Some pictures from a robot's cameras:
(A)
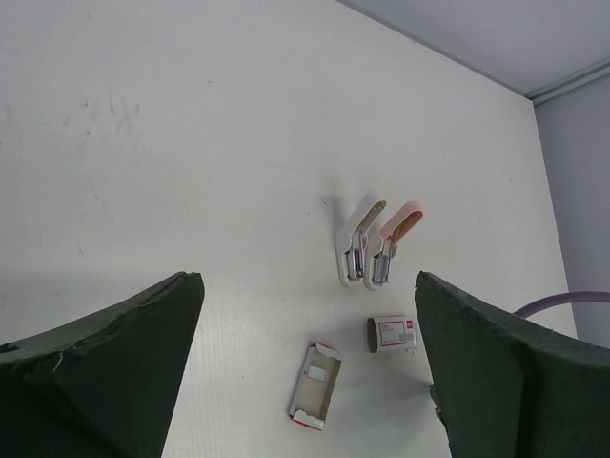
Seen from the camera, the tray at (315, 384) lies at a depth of 37.5 centimeters.
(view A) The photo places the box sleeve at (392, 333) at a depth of 43.3 centimeters.
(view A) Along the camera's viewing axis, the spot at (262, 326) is 35.8 centimeters out.
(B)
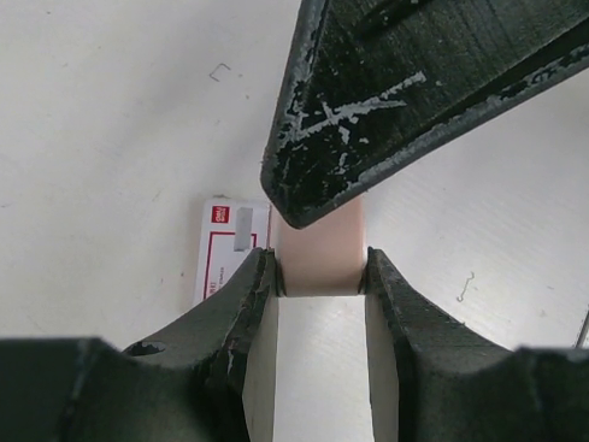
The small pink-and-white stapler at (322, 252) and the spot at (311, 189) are 4.3 centimeters apart.
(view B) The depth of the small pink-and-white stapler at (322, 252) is 12.8 centimeters.
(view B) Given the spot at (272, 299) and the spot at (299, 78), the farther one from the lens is the spot at (272, 299).
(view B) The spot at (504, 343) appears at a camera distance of 28.2 centimeters.
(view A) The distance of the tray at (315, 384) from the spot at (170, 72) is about 33.4 centimeters.
